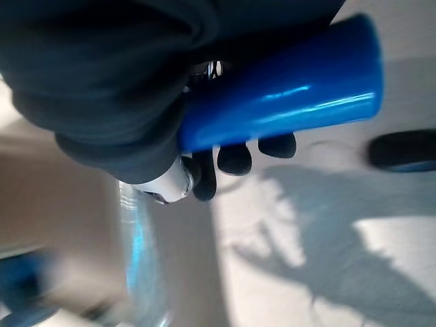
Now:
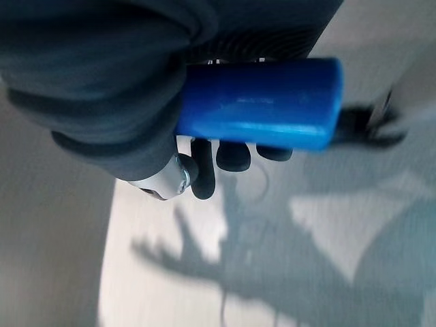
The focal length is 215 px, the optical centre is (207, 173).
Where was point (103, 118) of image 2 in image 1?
on the gripper
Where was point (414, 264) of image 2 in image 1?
out of view
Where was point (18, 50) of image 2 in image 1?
on the gripper
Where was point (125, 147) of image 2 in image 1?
on the gripper
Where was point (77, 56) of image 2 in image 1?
on the gripper
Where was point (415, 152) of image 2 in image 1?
out of view
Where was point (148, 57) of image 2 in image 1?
on the gripper
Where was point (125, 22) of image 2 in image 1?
on the gripper
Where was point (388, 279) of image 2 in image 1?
out of view
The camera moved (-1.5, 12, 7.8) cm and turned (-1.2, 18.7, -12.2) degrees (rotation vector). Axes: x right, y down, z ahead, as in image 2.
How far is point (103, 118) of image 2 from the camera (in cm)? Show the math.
Same point in image 1: it moves with the camera, so can't triangulate
Depth by eye ~ 5.8 cm
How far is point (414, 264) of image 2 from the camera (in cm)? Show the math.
Same point in image 1: out of view, so can't triangulate
Depth by eye ~ 38.2 cm
